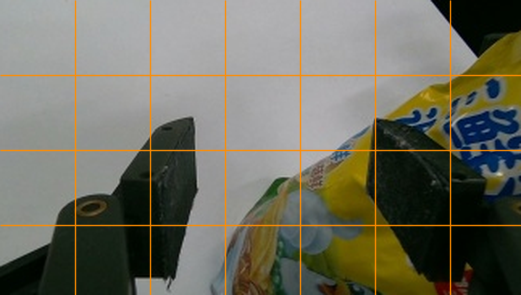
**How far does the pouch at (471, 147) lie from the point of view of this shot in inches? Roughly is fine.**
4

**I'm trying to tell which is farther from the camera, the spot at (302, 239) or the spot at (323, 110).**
spot at (323, 110)

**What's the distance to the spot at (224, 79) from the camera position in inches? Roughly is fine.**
10

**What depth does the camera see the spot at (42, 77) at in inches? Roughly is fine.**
8

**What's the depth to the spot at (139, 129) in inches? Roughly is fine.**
8

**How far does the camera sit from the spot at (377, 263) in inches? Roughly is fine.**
5

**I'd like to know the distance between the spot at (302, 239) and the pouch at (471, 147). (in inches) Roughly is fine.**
3

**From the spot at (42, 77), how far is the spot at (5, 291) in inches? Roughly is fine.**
7

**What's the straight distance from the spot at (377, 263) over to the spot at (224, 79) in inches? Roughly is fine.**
7

